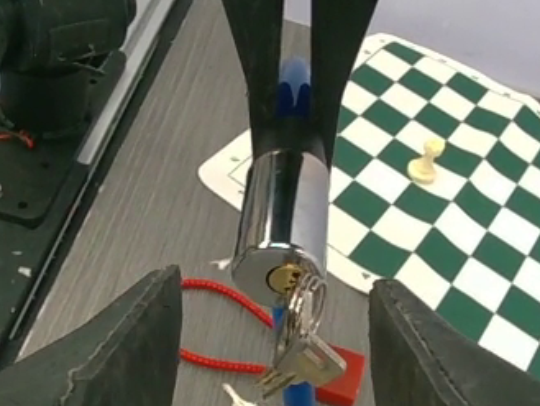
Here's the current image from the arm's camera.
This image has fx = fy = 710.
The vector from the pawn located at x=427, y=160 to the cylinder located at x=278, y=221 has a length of 43.5 cm.
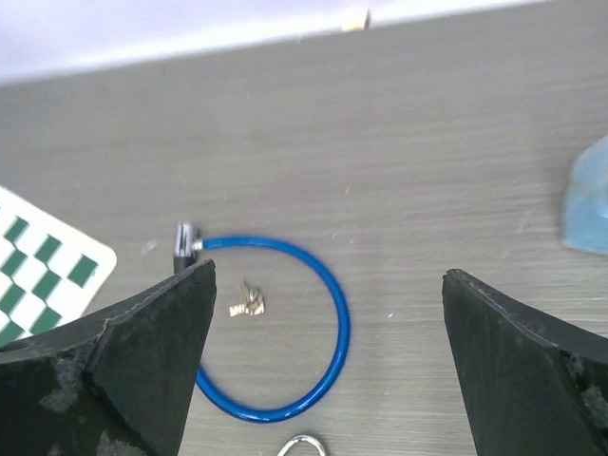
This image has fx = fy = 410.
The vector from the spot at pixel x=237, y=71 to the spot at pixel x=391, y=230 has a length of 35.0 cm.
